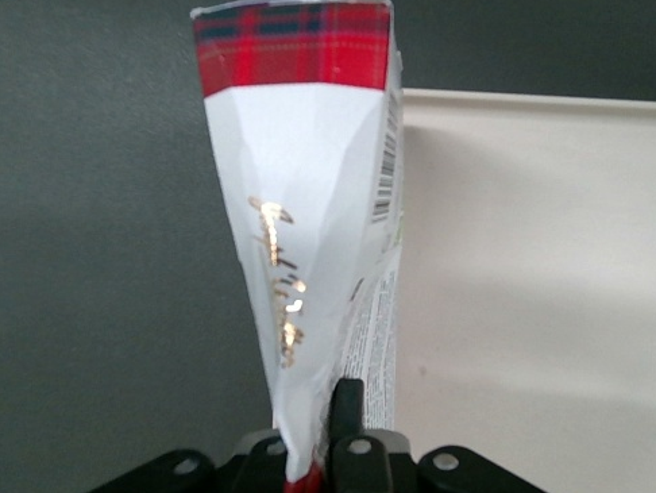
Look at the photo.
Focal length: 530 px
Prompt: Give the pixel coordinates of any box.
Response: [313, 195]

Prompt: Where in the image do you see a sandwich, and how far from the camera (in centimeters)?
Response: Not in frame.

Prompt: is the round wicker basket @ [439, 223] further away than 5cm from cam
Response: No round wicker basket visible.

